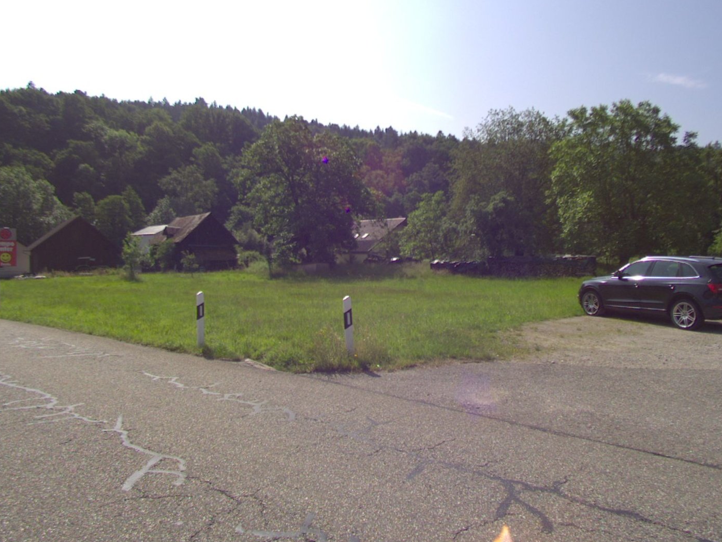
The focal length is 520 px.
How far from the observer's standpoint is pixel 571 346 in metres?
9.50

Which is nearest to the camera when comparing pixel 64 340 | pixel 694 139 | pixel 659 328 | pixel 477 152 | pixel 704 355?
pixel 704 355

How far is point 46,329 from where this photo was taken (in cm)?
1334

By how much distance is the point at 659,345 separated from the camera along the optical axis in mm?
9664

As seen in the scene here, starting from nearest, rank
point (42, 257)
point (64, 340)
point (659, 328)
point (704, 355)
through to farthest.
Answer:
point (704, 355) < point (64, 340) < point (659, 328) < point (42, 257)

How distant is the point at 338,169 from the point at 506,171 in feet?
53.7

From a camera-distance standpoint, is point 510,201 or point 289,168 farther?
point 289,168

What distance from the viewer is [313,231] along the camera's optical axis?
1944 inches

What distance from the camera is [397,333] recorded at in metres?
9.90

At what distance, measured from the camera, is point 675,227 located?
32.8m

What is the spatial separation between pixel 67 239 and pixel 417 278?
45.6m

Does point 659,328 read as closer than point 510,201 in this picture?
Yes

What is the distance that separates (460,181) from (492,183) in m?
3.03

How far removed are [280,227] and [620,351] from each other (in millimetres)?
49261

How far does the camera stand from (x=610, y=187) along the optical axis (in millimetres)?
35514

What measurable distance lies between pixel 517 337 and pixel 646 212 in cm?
3483

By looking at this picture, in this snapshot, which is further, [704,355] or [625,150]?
[625,150]

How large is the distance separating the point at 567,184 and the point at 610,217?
479 centimetres

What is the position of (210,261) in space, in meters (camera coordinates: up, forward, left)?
(1.08, 59.50, 17.29)

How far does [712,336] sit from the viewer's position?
10.8m

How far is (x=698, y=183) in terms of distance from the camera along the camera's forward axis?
33201 millimetres

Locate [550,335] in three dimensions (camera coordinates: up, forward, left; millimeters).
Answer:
(-1313, 10809, -3969)

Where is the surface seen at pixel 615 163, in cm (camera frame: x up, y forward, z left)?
(760, 3723, -1857)
